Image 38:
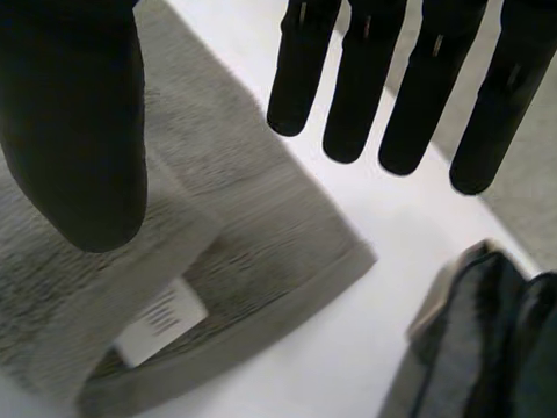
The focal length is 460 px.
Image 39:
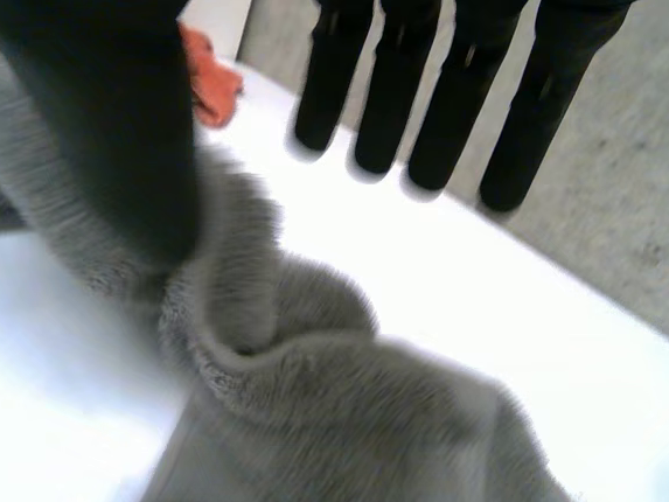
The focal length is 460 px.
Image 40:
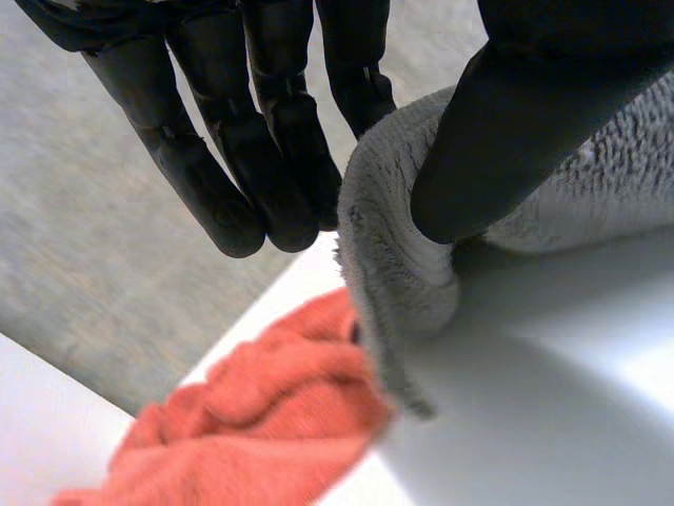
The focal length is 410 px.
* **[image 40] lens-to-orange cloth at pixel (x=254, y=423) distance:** 285 millimetres
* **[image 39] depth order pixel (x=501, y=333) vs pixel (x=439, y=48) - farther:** pixel (x=439, y=48)
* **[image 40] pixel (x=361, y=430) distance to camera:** 216 millimetres
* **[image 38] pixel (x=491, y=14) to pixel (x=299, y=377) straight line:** 481 millimetres
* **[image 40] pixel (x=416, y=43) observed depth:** 575 millimetres
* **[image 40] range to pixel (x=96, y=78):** 477 millimetres
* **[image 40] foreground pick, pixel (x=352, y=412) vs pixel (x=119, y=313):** pixel (x=352, y=412)
